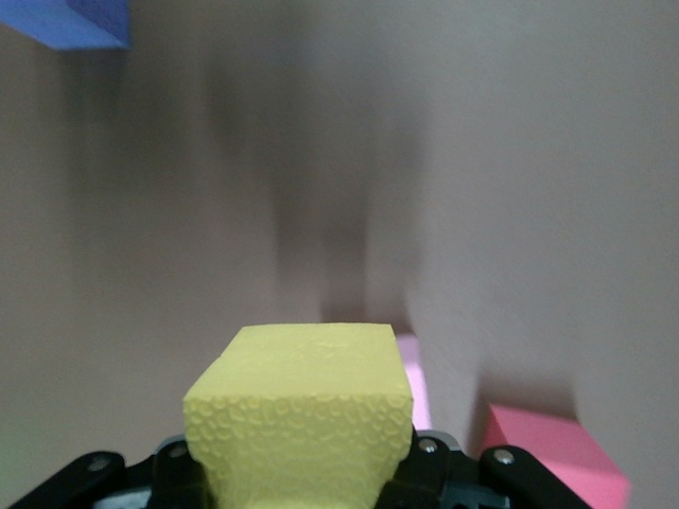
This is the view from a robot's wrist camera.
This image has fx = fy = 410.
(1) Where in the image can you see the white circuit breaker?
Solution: No white circuit breaker in this image
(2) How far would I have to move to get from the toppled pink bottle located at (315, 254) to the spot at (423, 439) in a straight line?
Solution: Not in view
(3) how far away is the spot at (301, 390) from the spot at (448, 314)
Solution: Approximately 19.3 cm
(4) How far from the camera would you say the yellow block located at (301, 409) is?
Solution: Approximately 10.3 cm
